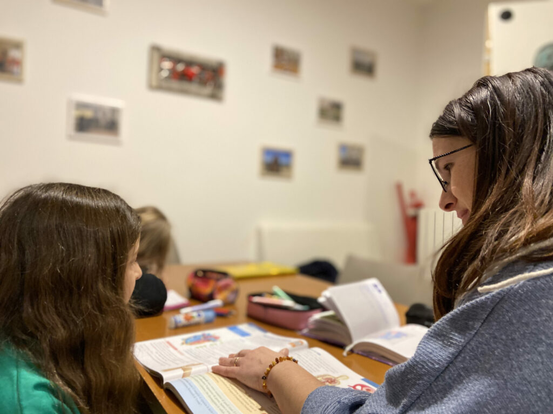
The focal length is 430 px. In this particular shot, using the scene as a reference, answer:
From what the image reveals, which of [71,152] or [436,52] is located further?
[436,52]

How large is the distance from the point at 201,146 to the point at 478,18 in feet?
8.22

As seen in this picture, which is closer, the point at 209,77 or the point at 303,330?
the point at 303,330

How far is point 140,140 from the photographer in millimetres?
2730

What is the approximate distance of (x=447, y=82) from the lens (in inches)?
149

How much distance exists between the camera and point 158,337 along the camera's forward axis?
1.14 metres

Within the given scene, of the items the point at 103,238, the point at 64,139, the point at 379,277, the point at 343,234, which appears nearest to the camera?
the point at 103,238

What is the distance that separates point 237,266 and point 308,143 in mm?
1510

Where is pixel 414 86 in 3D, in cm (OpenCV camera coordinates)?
(131, -115, 406)

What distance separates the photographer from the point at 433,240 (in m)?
1.16

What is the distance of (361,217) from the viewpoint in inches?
150

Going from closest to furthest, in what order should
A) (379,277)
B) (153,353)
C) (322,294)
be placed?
(153,353) → (322,294) → (379,277)

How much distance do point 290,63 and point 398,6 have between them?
1.34 m

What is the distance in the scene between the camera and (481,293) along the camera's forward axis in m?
0.55

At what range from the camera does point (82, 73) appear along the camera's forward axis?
2529mm

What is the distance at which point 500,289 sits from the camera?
53 cm

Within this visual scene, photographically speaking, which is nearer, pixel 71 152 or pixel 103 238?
pixel 103 238

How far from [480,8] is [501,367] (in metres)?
3.76

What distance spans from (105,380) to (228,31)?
2727mm

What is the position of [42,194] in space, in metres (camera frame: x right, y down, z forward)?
(-0.40, -0.02, 0.73)

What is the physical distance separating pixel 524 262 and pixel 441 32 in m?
3.92

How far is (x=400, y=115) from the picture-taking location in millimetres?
3967

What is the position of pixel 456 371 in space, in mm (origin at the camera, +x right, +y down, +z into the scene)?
(225, 206, 535)
